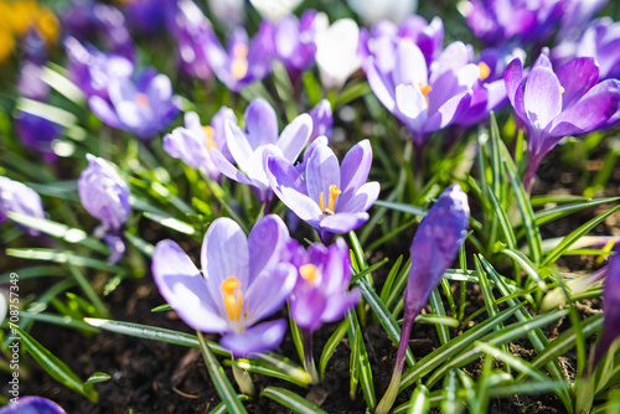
Can you estimate how wide the flower stem @ (309,357) actually is?

Maybe 0.003 m.

depth of the crocus bud @ (435,246)

Looks like 0.196 m.

What's the minimum gripper opening that fits around the purple crocus flower @ (231,283)?

Looks like 0.049 m.

how long the crocus bud @ (435,246) is?

Somewhere around 0.044 m.

Can I get the width of the crocus bud @ (435,246)?

0.015 m wide.

Quick check: width of the green leaf @ (154,334)?

Around 0.005 m across.

So how far away from us is the green leaf @ (154,334) in this picture?

Estimated at 0.232 m.

